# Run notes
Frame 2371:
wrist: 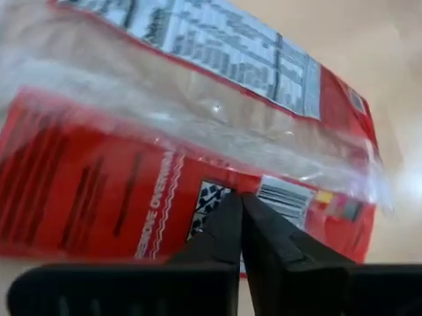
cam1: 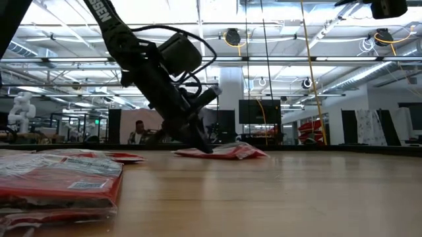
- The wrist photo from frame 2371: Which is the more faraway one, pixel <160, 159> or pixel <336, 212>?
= pixel <336, 212>
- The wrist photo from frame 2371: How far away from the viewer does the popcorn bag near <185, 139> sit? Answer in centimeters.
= 9.5
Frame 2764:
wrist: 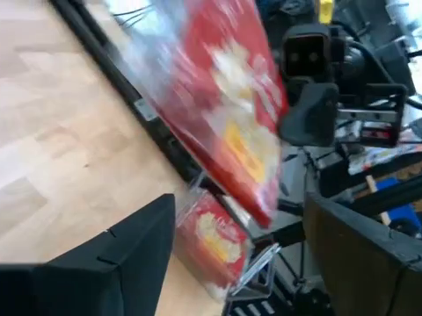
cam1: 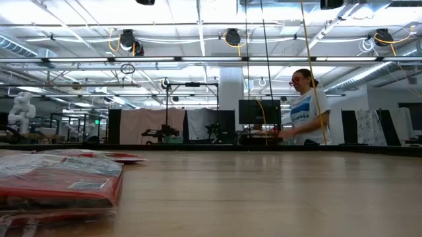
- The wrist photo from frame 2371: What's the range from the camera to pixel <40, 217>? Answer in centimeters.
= 7.5
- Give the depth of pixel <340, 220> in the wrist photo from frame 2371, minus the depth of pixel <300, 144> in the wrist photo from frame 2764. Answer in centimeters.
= -11.7
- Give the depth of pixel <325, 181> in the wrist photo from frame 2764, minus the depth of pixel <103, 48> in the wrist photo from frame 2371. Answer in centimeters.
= 388.3
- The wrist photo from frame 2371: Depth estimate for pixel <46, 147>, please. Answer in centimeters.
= 7.6
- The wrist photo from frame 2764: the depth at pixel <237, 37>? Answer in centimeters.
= 16.9
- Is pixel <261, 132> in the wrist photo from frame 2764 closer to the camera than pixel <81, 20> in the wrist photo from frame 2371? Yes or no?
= no
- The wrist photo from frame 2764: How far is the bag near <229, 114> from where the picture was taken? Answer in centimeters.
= 16.7
